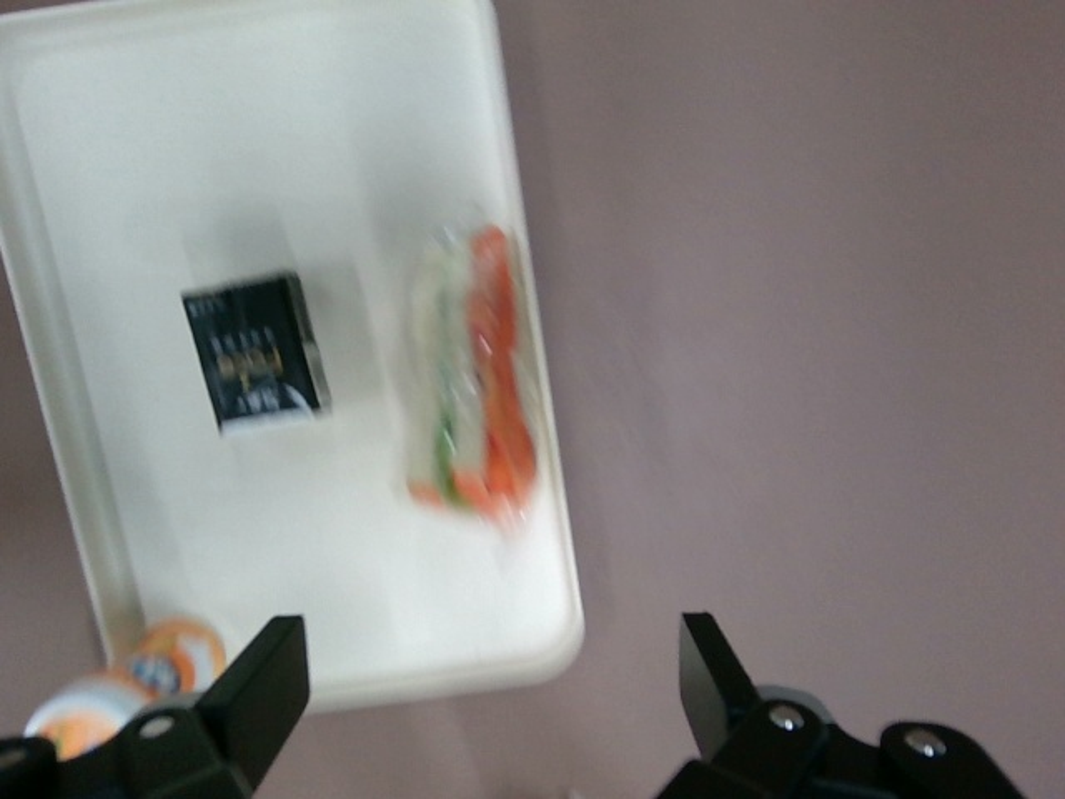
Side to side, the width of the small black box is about 5.5 cm.
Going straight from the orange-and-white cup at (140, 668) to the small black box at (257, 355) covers 16.9 cm.
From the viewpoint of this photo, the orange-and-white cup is 31.9 cm away.
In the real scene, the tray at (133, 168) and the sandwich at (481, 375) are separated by 21.2 cm, point to point.
